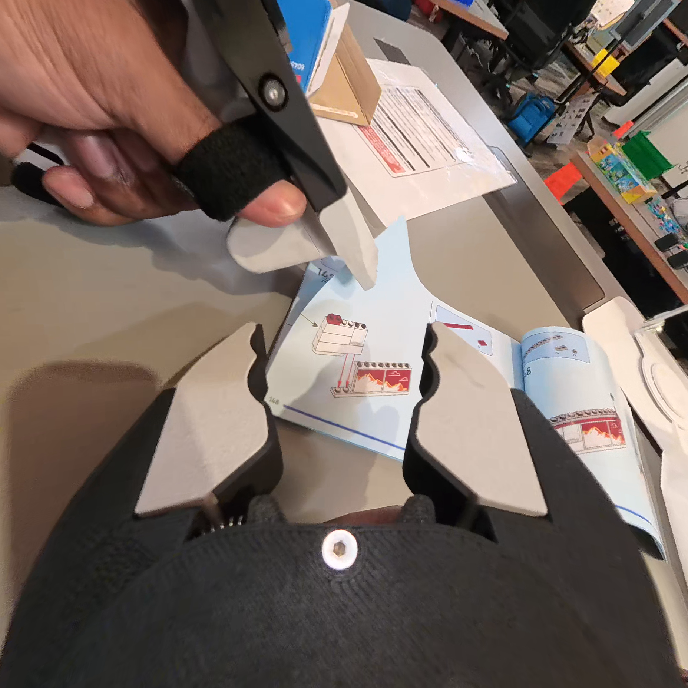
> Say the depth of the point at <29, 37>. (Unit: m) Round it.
Approx. 0.07 meters
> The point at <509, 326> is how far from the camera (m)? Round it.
Approx. 0.27 meters
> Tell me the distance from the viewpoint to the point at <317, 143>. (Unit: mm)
Approx. 96 millimeters
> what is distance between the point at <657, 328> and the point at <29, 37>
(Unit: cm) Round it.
Approx. 52 centimeters
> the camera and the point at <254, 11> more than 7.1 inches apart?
Nope
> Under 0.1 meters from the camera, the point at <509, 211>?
Nope
